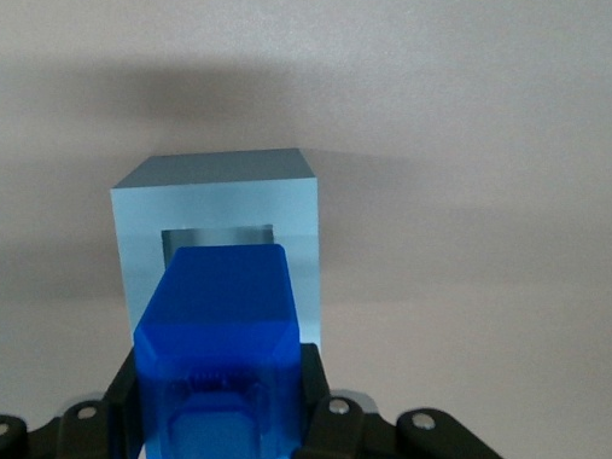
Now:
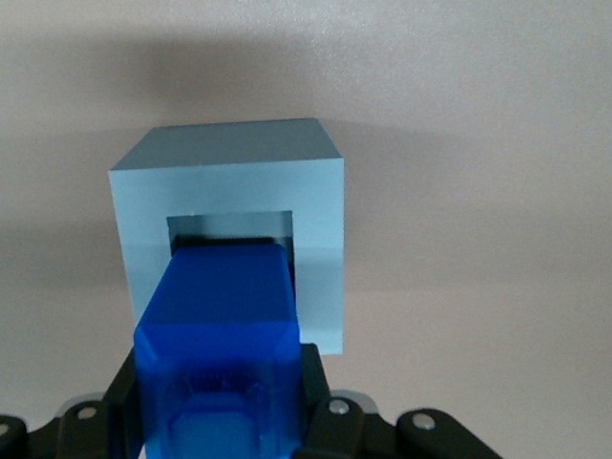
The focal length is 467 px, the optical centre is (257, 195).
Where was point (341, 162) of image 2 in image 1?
[315, 181]
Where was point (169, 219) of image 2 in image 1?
[164, 232]
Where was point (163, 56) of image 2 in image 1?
[160, 91]
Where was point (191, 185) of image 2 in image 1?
[183, 204]
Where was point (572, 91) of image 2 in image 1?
[528, 124]
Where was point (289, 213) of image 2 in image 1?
[270, 227]
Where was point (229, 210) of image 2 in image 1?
[217, 227]
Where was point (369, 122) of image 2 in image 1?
[346, 151]
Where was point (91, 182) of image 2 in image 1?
[91, 205]
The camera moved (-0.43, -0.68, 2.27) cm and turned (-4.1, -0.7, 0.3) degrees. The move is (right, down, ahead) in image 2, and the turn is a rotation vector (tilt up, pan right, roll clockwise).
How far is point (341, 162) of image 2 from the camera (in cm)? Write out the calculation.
Match in image 1: (315, 181)
Lens distortion: small
Corrected for the turn = (315, 181) rotated by (4.1, 0.7, -0.3) degrees = (321, 147)
Disparity in x = 321 − 341 = -20 px
Pixels from centre = 321 − 257 = 64 px
Depth = (focal length × move right − pixels from centre × move ahead) / disparity = (467 × (-0.43) − 64 × 2.27) / (-20) = (-200.81 − 145.28) / (-20) = -346.09 / (-20) = 17.3 cm
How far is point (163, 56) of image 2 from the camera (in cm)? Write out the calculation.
Match in image 1: (160, 91)
Lens distortion: small
Corrected for the turn = (160, 91) rotated by (4.1, 0.7, -0.3) degrees = (164, 56)
Disparity in x = 164 − 163 = 1 px, too small to triangulate
Depth by eye ≈ 24.1 cm
